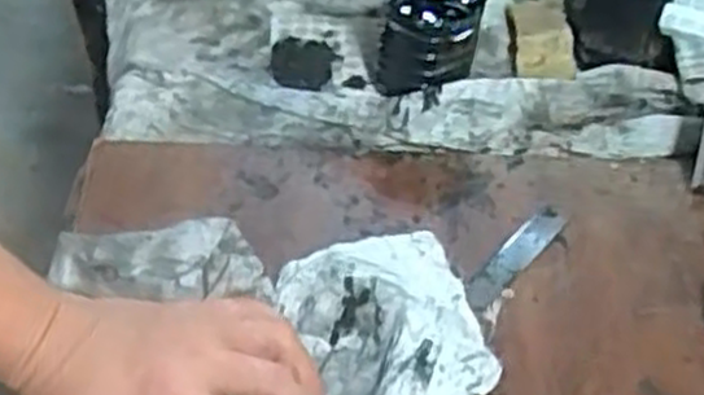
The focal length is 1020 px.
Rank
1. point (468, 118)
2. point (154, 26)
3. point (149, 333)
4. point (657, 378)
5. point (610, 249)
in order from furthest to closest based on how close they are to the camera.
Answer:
point (154, 26)
point (468, 118)
point (610, 249)
point (657, 378)
point (149, 333)

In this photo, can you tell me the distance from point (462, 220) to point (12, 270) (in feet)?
0.857

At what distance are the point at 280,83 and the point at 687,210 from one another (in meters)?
0.273

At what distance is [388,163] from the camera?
63.0 centimetres

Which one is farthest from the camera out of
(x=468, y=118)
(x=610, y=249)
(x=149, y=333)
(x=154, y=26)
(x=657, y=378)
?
(x=154, y=26)

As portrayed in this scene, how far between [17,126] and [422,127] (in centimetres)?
151.3

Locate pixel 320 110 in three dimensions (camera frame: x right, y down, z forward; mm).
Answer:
(-21, -58, 676)

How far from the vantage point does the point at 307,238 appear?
0.586 metres

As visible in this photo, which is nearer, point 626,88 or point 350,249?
point 350,249

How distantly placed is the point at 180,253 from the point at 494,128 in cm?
22.8

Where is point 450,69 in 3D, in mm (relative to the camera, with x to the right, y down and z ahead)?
(62, -82, 652)

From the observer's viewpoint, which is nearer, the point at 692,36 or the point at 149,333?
the point at 149,333

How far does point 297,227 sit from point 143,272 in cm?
9.7

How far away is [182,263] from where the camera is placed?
548 millimetres

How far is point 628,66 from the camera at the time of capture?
689mm

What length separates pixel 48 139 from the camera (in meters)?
1.976

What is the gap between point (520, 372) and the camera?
0.532 meters

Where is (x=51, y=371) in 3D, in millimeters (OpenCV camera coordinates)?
(-136, 78, 454)

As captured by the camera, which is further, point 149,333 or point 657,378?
point 657,378

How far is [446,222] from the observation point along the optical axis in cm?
60.0

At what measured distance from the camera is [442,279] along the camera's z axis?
0.564m

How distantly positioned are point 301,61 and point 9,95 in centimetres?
149.5

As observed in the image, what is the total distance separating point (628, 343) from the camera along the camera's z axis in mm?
545
